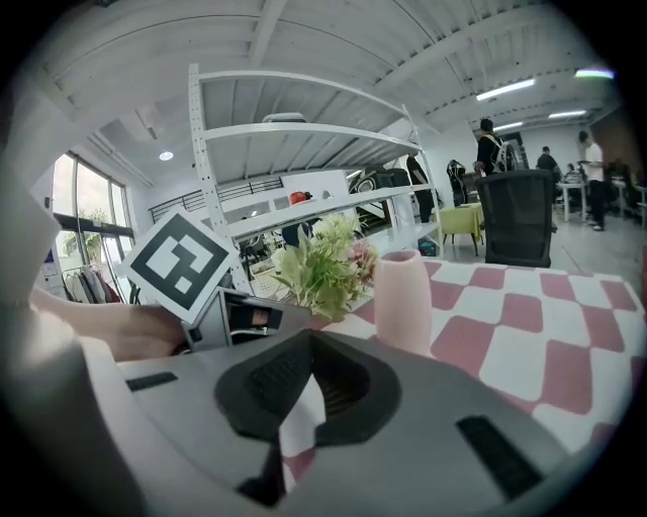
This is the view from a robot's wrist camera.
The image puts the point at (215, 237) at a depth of four inches.
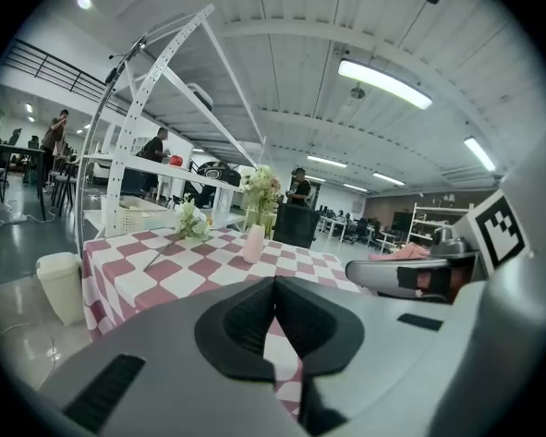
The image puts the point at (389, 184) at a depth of one hundred sixty-two inches.
